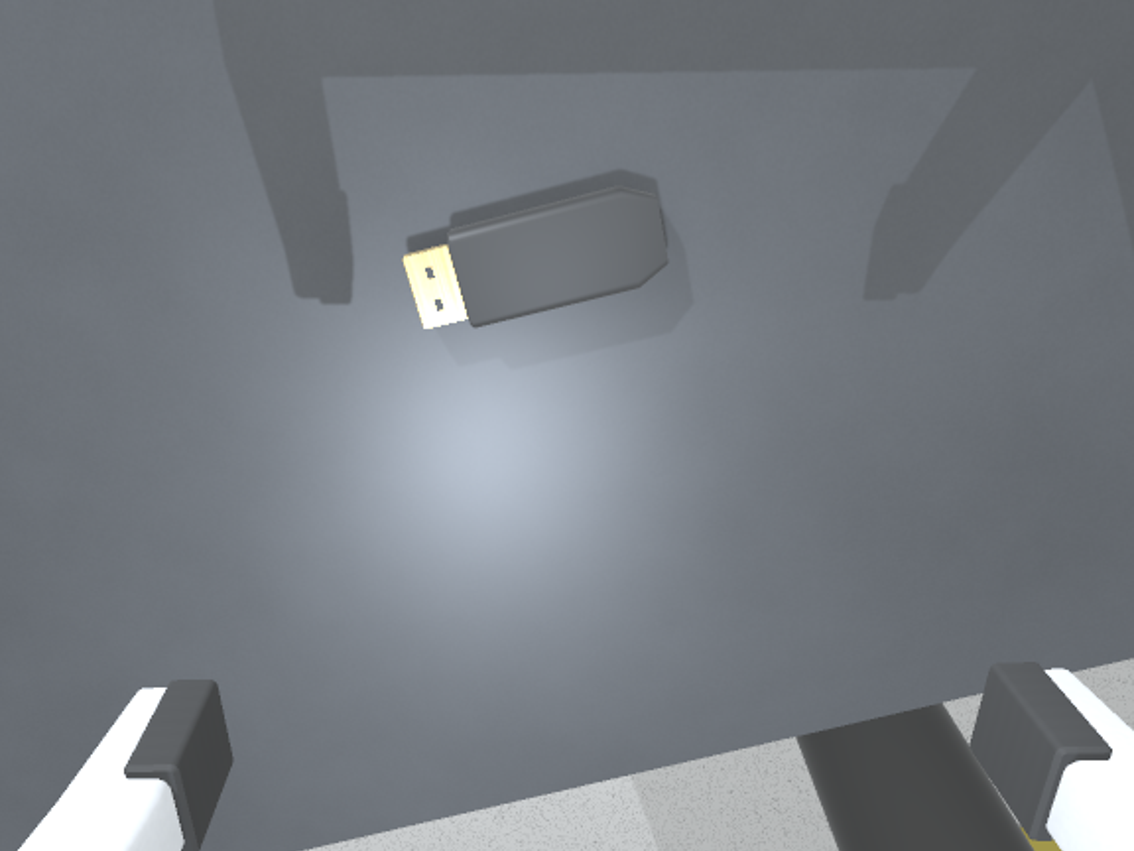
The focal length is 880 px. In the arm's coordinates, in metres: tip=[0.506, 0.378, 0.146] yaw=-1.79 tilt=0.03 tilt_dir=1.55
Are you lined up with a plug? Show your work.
Plug: pixel (540, 259)
Spot straight below the gripper: (572, 446)
Error right in the image ≈ -0.006 m
Error up in the image ≈ 0.041 m
Image right, in the arm's axes = (cos(yaw), sin(yaw)) = (cos(-1.79), sin(-1.79)) = (-0.217, -0.976)
Image up, in the arm's axes = (-sin(yaw), cos(yaw)) = (0.976, -0.217)
Move = error right × image right + error up × image up = -0.006 × (-0.217, -0.976) + 0.041 × (0.976, -0.217) = (0.041, -0.003) m
New position = tip + move = (0.506, 0.378) + (0.041, -0.003) = (0.547, 0.375) m
Length of the move = √(0.041² + (-0.003)²) = 0.041 m
Lined up (within 0.02 m)? 0.041 ≥ 0.02, so no
